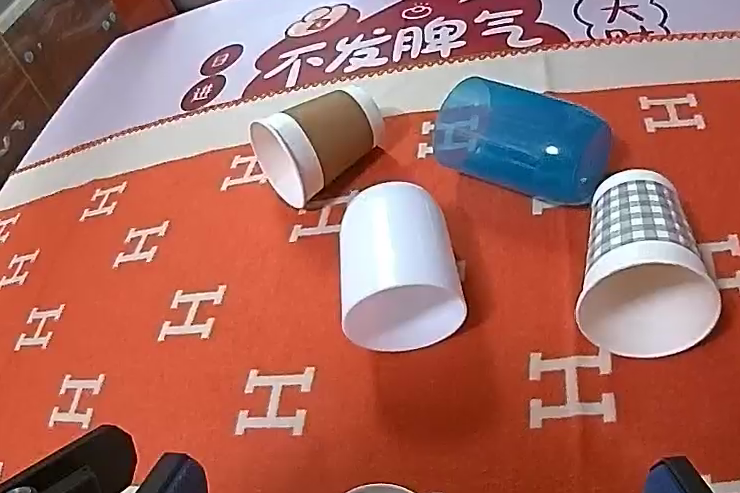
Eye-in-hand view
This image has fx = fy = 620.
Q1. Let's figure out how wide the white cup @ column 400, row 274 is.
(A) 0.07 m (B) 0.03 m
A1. A

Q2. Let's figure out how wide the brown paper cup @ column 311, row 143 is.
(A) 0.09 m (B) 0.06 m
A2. B

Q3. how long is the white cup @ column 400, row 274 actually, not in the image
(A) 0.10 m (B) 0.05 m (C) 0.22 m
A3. A

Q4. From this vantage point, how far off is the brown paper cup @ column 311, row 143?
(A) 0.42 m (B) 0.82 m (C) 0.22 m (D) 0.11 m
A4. A

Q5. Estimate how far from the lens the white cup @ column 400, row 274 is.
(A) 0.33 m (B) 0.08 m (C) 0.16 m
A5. A

